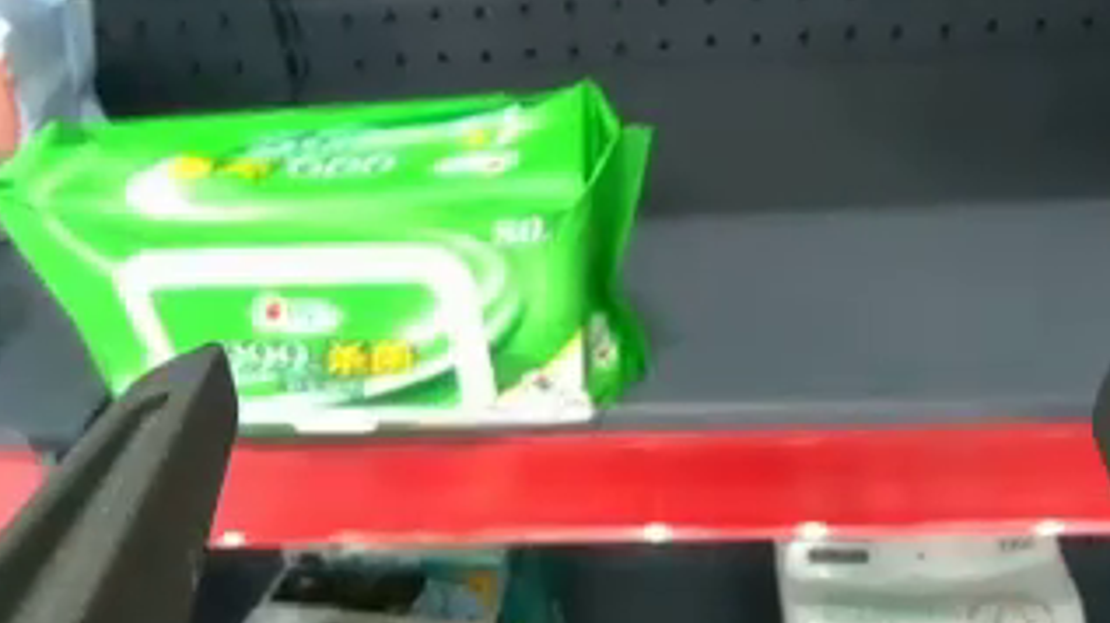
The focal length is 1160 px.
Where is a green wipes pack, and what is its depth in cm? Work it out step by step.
Position in the image: (344, 250)
Edges: (51, 292), (624, 248)
Apparent span = √((624 − 51)² + (292 − 248)²) = 575 px
True span ≈ 18.5 cm
Distance = focal length × true span / apparent span = 1160 × 18.5 / 575 = 37.3 cm
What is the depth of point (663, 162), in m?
0.544
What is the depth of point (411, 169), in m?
0.349
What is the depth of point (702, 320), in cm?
44.1
